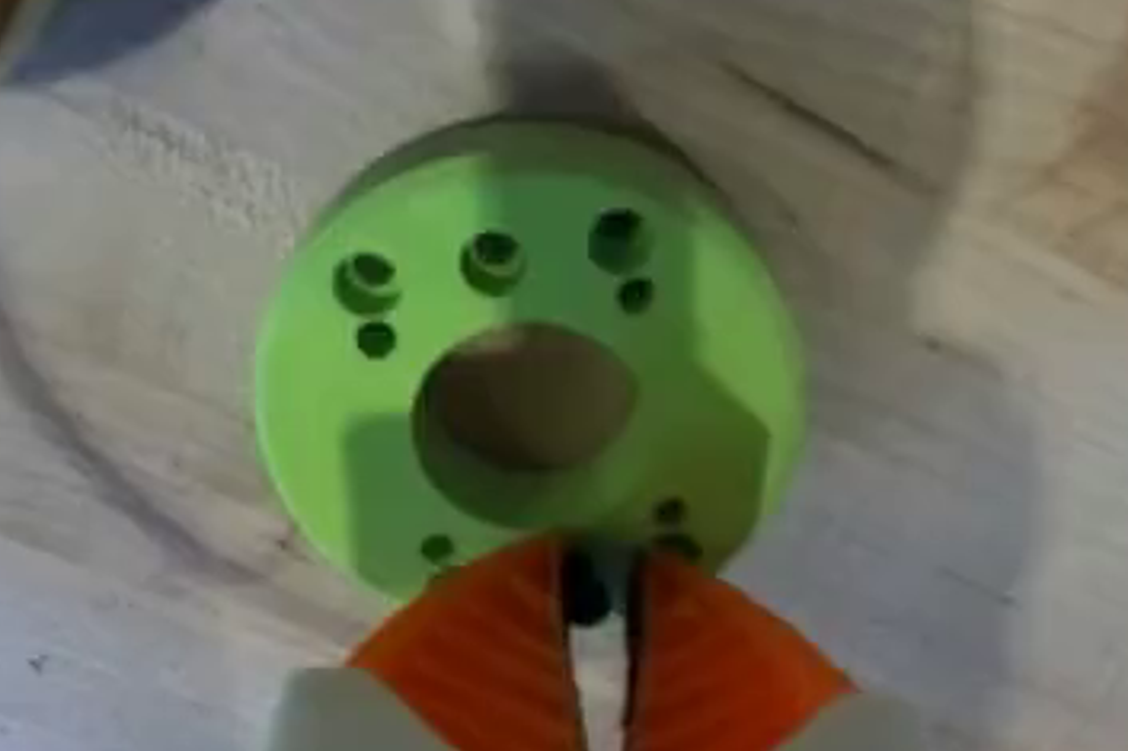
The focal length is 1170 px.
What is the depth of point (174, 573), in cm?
22.7
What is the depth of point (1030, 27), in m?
0.174
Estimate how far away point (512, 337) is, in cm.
19.8
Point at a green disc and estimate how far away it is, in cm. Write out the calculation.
Location: (532, 362)
Edges: (256, 378), (794, 327)
Size in pixels = √((794 - 256)² + (378 - 327)²) = 540 px
Actual size ≈ 8.4 cm
Distance from the camera = focal length · actual size / size in pixels = 1170 · 8.4 / 540 = 18.2 cm
